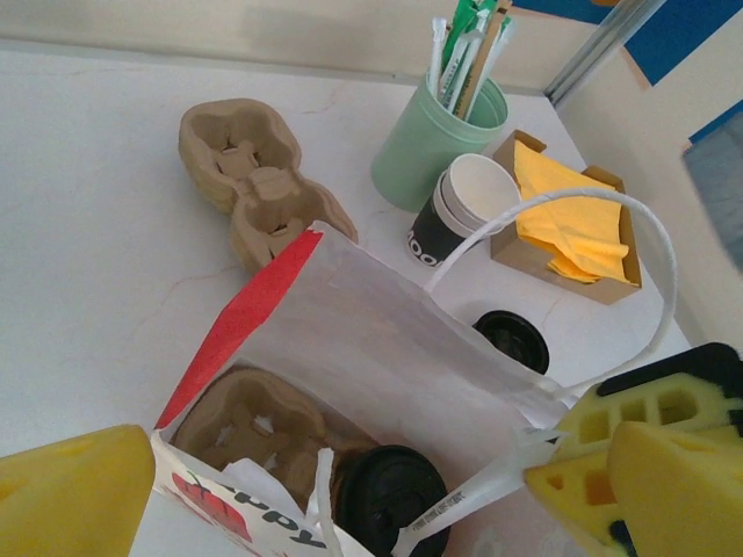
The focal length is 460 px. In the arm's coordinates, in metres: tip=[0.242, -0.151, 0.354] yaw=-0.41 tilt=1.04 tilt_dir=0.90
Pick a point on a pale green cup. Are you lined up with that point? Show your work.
Pale green cup: pixel (430, 136)
Spot straight below the gripper: (282, 491)
Offset right in the image ≈ 0.152 m
Offset up in the image ≈ 0.365 m
Image right, in the arm's axes = (cos(yaw), sin(yaw)) = (cos(-0.41), sin(-0.41)) = (0.917, -0.399)
Image up, in the arm's axes = (-sin(yaw), cos(yaw)) = (0.399, 0.917)
Move = offset right × image right + offset up × image up = 0.152 × (0.917, -0.399) + 0.365 × (0.399, 0.917) = (0.285, 0.274) m
Goal = tip + move = (0.242, -0.151) + (0.285, 0.274) = (0.527, 0.123) m
Distance to move = √(0.285² + 0.274²) = 0.395 m
Lined up (within 0.02 m)? 0.395 ≥ 0.02, so no
